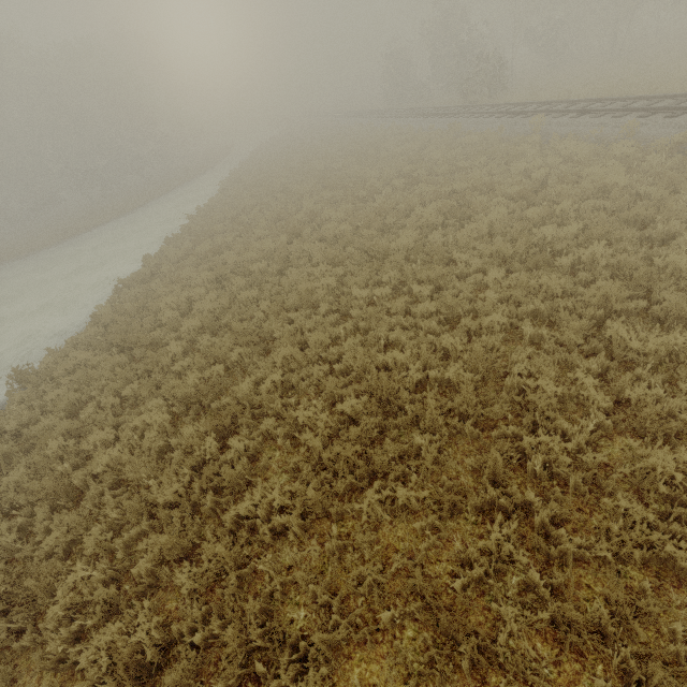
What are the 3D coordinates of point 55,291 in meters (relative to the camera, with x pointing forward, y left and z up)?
(19.89, 16.69, 3.01)

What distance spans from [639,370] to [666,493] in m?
2.25

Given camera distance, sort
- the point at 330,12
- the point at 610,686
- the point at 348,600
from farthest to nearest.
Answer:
the point at 330,12 → the point at 348,600 → the point at 610,686

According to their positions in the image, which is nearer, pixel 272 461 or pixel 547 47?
pixel 272 461

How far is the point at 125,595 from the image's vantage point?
16.5 feet

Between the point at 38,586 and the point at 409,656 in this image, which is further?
the point at 38,586

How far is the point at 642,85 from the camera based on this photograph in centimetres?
1775

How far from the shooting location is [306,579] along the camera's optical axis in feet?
14.3

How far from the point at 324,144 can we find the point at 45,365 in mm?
28634

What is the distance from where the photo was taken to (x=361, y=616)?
4.09 meters

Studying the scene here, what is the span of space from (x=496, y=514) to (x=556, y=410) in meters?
1.83

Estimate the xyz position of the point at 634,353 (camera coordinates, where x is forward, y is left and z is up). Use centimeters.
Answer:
(568, -482, -17)

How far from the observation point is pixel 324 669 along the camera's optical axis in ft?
11.2

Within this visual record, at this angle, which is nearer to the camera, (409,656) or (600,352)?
(409,656)

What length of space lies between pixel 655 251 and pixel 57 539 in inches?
508

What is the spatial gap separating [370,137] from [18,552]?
30271 millimetres

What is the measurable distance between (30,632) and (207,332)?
666 cm

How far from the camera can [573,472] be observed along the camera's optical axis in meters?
4.39

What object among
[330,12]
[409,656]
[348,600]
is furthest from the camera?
[330,12]

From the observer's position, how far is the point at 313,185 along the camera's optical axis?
18500 mm
